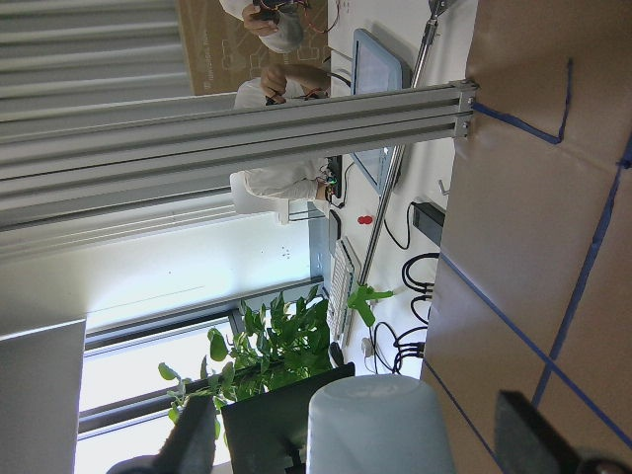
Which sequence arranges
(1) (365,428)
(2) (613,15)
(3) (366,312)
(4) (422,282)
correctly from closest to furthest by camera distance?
1. (1) (365,428)
2. (2) (613,15)
3. (4) (422,282)
4. (3) (366,312)

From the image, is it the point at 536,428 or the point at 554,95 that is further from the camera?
the point at 554,95

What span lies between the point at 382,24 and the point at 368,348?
85.5 cm

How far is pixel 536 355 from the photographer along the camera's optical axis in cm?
55.9

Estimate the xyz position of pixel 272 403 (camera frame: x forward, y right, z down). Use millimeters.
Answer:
(1013, -101, 367)

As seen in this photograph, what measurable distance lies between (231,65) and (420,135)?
2.475 metres

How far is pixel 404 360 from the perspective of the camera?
1.051 m

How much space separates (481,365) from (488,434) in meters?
0.113

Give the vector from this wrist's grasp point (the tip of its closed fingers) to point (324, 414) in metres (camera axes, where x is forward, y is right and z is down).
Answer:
(0.029, -0.009, 0.015)

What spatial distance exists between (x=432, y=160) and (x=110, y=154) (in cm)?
56.1

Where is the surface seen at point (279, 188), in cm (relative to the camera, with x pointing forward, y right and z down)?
(163.5, -13.6, -17.4)

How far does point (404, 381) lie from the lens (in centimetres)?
18.8

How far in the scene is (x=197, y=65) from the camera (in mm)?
2715

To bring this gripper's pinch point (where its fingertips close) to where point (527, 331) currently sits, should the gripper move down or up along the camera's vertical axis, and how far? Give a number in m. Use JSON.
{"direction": "down", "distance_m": 0.058}

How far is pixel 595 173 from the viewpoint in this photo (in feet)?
1.405

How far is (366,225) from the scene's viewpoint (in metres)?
1.173

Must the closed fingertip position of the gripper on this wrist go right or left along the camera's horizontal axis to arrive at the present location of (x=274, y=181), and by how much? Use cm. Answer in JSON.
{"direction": "left", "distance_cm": 16.6}

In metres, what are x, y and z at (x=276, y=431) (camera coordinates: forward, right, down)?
(1.082, -0.099, 0.457)

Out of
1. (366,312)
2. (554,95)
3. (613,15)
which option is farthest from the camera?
(366,312)

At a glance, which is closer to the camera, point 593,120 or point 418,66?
point 593,120

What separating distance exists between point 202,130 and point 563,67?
358 mm

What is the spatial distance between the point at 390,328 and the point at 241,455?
1.549 feet

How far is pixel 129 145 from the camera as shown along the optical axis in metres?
0.454

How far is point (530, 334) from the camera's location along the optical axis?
0.561 metres

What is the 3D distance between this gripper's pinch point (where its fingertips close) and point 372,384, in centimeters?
3.0

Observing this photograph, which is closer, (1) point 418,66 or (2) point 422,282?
(1) point 418,66

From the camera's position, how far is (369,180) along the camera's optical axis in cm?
103.0
